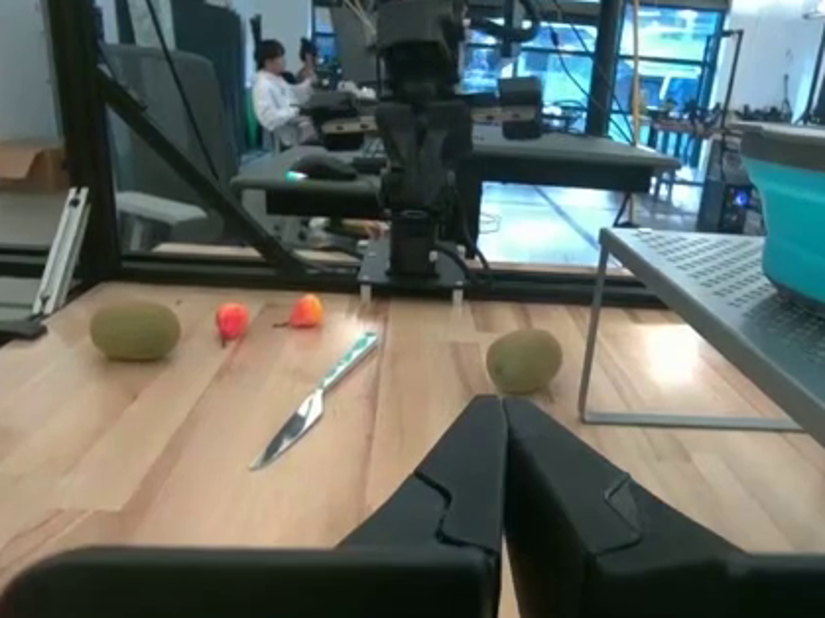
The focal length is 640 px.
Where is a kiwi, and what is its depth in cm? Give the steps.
Location: (526, 355)
Edge pixels: (488, 374), (559, 350)
Size in pixels = sqrt((559 - 488)^2 + (374 - 350)^2) = 75 px
Actual size ≈ 6.3 cm
Depth = focal length * actual size / size in pixels = 640 * 6.3 / 75 = 53.8 cm
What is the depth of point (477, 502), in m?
0.07
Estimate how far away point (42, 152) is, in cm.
405.8
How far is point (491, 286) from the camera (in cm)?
77.4
